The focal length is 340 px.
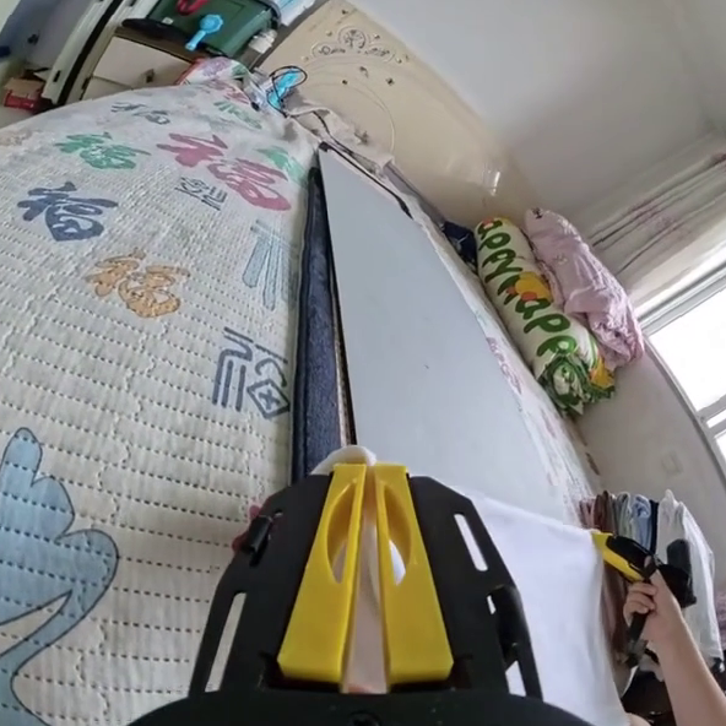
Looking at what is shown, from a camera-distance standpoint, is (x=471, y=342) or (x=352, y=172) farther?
(x=352, y=172)

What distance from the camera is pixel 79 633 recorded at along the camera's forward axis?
0.295 feet

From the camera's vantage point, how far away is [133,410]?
0.185m

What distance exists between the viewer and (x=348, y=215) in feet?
2.405

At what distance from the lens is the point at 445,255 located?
1.532m

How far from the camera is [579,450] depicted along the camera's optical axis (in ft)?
4.836

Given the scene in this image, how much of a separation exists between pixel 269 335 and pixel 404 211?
129.9 centimetres

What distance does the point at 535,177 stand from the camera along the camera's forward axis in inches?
87.24

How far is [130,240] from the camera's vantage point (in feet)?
0.888

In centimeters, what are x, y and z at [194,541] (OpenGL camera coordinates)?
(-9.5, -9.3, -15.9)

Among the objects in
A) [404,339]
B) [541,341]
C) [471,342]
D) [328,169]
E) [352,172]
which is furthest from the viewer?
[541,341]

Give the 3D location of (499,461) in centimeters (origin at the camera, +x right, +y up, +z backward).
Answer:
(20.9, -14.2, -48.4)

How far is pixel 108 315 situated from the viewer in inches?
8.18

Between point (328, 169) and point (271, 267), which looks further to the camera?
point (328, 169)

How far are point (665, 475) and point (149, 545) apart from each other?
207.0 centimetres

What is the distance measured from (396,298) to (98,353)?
0.461m

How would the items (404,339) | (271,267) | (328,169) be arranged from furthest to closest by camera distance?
1. (328,169)
2. (404,339)
3. (271,267)

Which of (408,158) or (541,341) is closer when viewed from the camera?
(541,341)

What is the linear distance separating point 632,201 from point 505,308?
62.64 inches

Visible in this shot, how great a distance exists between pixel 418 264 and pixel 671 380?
165.9cm

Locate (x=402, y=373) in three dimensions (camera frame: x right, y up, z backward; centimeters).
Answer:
(4.8, -1.2, -42.1)

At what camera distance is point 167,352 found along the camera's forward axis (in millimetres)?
226

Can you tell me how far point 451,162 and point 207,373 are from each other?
2.390 metres
